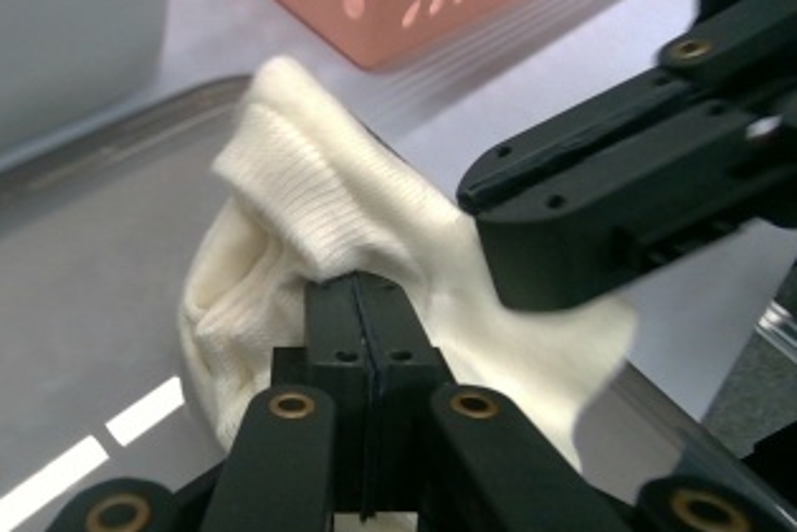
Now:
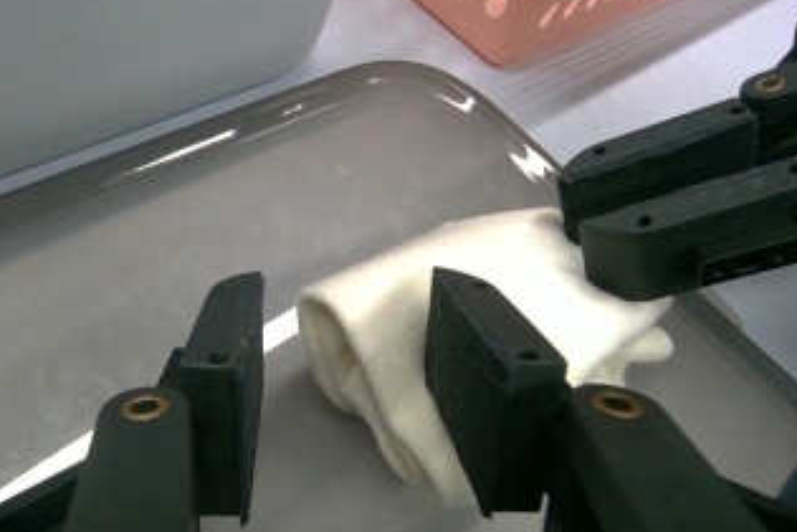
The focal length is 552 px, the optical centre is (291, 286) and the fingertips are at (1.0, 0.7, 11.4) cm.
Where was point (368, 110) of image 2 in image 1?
[221, 129]
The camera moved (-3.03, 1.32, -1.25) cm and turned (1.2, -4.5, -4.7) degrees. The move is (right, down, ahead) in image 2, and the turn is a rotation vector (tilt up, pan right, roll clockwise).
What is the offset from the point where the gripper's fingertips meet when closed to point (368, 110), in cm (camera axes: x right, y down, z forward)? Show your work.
In image 1: (221, 129)
Lens distortion: small
With the camera's turn undone = (221, 129) rotated by (-1.2, 4.5, 4.7) degrees = (277, 139)
Disparity in x = 277 − 368 = -91 px
Pixels from centre = 277 − 291 = -14 px
Depth = (focal length × move right − pixels from centre × move ahead) / disparity = (552 × (-3.03) − (-14) × (-1.25)) / (-91) = (-1672.56 − 17.5) / (-91) = -1690.06 / (-91) = 18.6 cm
Right of the camera = (x − centre x) × depth / focal length = (368 − 291) × 18.6 / 552 = 2.6 cm
Down from the camera = (y − centre y) × depth / focal length = (110 − 286) × 18.6 / 552 = -5.9 cm
Offset = (right, down, depth) − fingertips = (2.6, -5.9, 18.6) − (1.0, 0.7, 11.4) = (1.6, -6.6, 7.2) cm
If I closed now, would that point be between the fingertips? no
